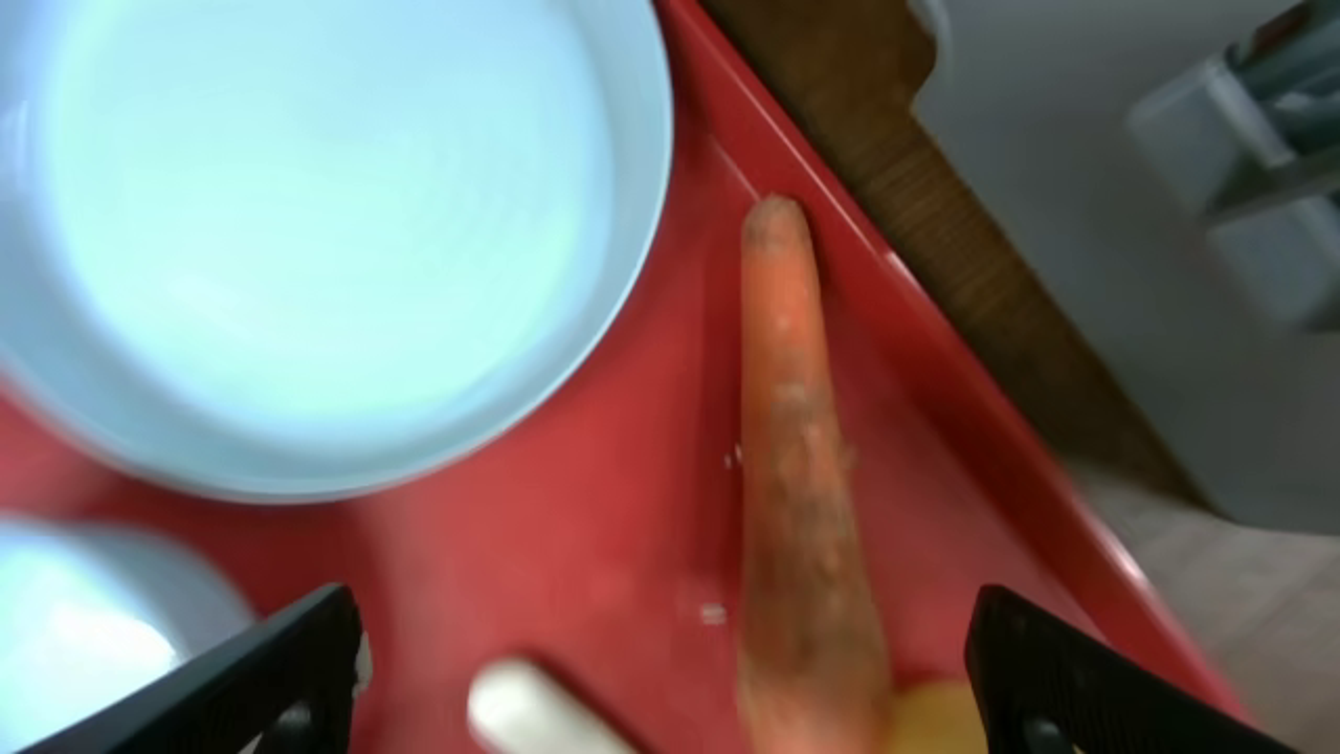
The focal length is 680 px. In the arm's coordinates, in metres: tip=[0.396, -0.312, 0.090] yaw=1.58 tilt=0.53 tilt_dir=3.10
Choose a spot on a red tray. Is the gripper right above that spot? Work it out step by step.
Red tray: at (551, 553)
Where the gripper would land: (655, 525)
Error right in the image ≈ -0.028 m
Error up in the image ≈ -0.008 m
Image right, in the arm's axes = (cos(yaw), sin(yaw)) = (cos(1.58), sin(1.58)) = (-0.009, 1.000)
Image up, in the arm's axes = (-sin(yaw), cos(yaw)) = (-1.000, -0.009)
Move = error right × image right + error up × image up = -0.028 × (-0.009, 1.000) + (-0.008) × (-1.000, -0.009) = (0.008, -0.028) m
New position = tip + move = (0.396, -0.312) + (0.008, -0.028) = (0.404, -0.340) m
Distance to move = √(0.008² + (-0.028)²) = 0.029 m
Lined up (within 0.02 m)? 0.029 ≥ 0.02, so no
